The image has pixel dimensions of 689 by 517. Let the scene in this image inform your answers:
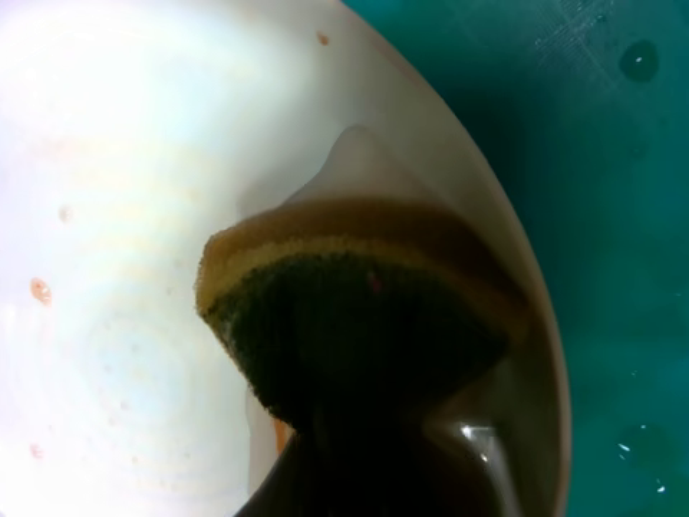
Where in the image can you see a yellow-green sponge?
(350, 310)

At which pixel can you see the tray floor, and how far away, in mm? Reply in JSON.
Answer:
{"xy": [668, 216], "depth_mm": 84}

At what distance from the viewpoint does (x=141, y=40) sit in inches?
3.52

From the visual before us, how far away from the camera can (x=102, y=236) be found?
0.340ft

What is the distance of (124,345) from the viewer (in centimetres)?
11.0

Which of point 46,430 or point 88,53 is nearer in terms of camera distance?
point 88,53

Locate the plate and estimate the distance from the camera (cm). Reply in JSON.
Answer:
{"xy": [79, 216], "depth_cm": 10.3}

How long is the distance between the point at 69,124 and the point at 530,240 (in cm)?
9.8

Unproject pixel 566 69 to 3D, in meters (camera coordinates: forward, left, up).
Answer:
(0.081, -0.039, 0.033)

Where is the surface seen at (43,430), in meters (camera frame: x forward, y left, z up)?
(0.122, 0.079, -0.045)

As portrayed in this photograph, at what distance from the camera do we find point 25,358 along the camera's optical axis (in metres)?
0.118

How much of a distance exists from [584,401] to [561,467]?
0.056 feet

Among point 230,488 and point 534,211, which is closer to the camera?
point 534,211

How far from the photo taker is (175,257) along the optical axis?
0.101 m

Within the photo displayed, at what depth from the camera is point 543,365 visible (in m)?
0.095

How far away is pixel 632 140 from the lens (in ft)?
0.268

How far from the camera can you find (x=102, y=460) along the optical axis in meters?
0.120

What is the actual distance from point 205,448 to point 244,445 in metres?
0.010

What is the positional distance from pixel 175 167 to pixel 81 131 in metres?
0.023
